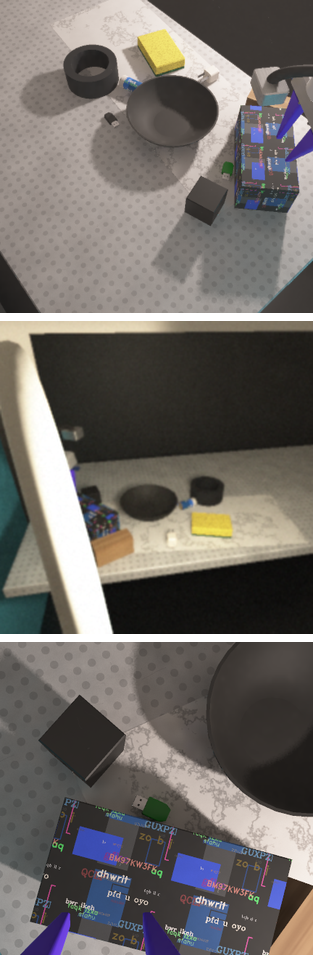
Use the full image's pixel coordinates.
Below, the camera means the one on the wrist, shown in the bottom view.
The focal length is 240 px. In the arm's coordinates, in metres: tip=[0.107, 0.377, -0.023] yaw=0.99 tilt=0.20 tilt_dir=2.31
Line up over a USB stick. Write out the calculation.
USB stick: at (152, 808)
Going straight down, the gripper lands at: (107, 892)
Error right in the picture ≈ 0.042 m
Error up in the picture ≈ 0.058 m
Picture right, in the arm's axes = (cos(yaw), sin(yaw)) = (cos(0.99), sin(0.99)) = (0.549, 0.836)
Picture up, in the arm's axes = (-sin(yaw), cos(yaw)) = (-0.836, 0.549)
Move = error right * picture right + error up * picture up = 0.042 * (0.549, 0.836) + 0.058 * (-0.836, 0.549) = (-0.025, 0.067) m
New position = tip + move = (0.107, 0.377) + (-0.025, 0.067) = (0.082, 0.444) m
Length of the move = sqrt((-0.025)^2 + 0.067^2) = 0.072 m
Lined up before the move (within 0.02 m)? 0.072 >= 0.02, so no
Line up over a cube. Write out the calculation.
Cube: at (84, 740)
Going straight down, the gripper lands at: (107, 892)
Error right in the picture ≈ -0.018 m
Error up in the picture ≈ 0.111 m
Picture right, in the arm's axes = (cos(yaw), sin(yaw)) = (cos(0.99), sin(0.99)) = (0.549, 0.836)
Picture up, in the arm's axes = (-sin(yaw), cos(yaw)) = (-0.836, 0.549)
Move = error right * picture right + error up * picture up = -0.018 * (0.549, 0.836) + 0.111 * (-0.836, 0.549) = (-0.103, 0.046) m
New position = tip + move = (0.107, 0.377) + (-0.103, 0.046) = (0.004, 0.423) m
Length of the move = sqrt((-0.103)^2 + 0.046^2) = 0.113 m
Lined up before the move (within 0.02 m)? 0.113 >= 0.02, so no
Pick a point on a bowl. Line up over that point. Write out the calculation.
Bowl: at (286, 721)
Going straight down, the gripper lands at: (107, 892)
Error right in the picture ≈ 0.180 m
Error up in the picture ≈ 0.147 m
Picture right, in the arm's axes = (cos(yaw), sin(yaw)) = (cos(0.99), sin(0.99)) = (0.549, 0.836)
Picture up, in the arm's axes = (-sin(yaw), cos(yaw)) = (-0.836, 0.549)
Move = error right * picture right + error up * picture up = 0.180 * (0.549, 0.836) + 0.147 * (-0.836, 0.549) = (-0.024, 0.231) m
New position = tip + move = (0.107, 0.377) + (-0.024, 0.231) = (0.083, 0.608) m
Length of the move = sqrt((-0.024)^2 + 0.231^2) = 0.232 m
Lined up before the move (within 0.02 m)? 0.232 >= 0.02, so no
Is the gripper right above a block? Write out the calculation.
Block: at (301, 932)
Going straight down, the gripper lands at: (107, 892)
Error right in the picture ≈ 0.153 m
Error up in the picture ≈ -0.040 m
Picture right, in the arm's axes = (cos(yaw), sin(yaw)) = (cos(0.99), sin(0.99)) = (0.549, 0.836)
Picture up, in the arm's axes = (-sin(yaw), cos(yaw)) = (-0.836, 0.549)
Move = error right * picture right + error up * picture up = 0.153 * (0.549, 0.836) + (-0.040) * (-0.836, 0.549) = (0.117, 0.106) m
New position = tip + move = (0.107, 0.377) + (0.117, 0.106) = (0.224, 0.483) m
Length of the move = sqrt(0.117^2 + 0.106^2) = 0.158 m
Lined up (within 0.02 m)? 0.158 >= 0.02, so no
